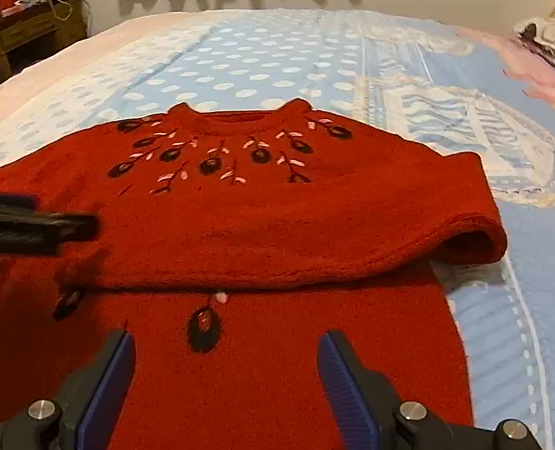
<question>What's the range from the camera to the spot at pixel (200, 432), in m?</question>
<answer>0.154 meters or so.</answer>
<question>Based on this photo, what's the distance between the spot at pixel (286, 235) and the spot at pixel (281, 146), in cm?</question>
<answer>I'd say 14.8 centimeters.</answer>
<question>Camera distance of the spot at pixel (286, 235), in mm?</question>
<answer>That's 247 millimeters.</answer>
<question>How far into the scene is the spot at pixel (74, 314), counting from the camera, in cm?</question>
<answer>Maybe 21.0 centimeters.</answer>
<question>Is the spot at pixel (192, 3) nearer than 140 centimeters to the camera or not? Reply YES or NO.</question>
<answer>NO</answer>
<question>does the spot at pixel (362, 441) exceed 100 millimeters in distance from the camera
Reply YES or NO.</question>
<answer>NO</answer>
